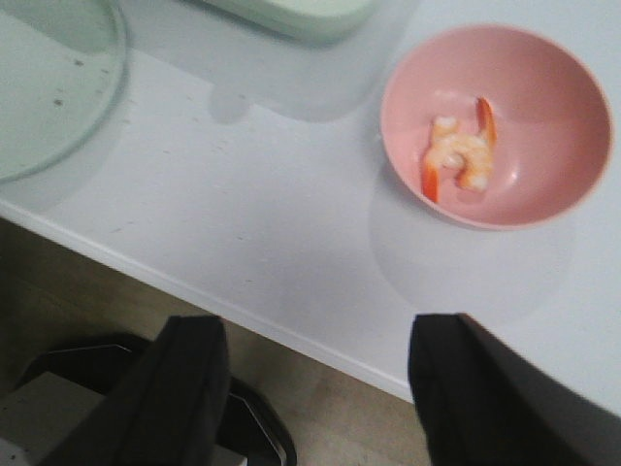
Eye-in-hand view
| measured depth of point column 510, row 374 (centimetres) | 8 |
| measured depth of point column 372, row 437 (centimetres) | 102 |
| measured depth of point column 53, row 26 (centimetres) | 36 |
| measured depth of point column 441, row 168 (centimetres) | 32 |
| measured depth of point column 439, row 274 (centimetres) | 32 |
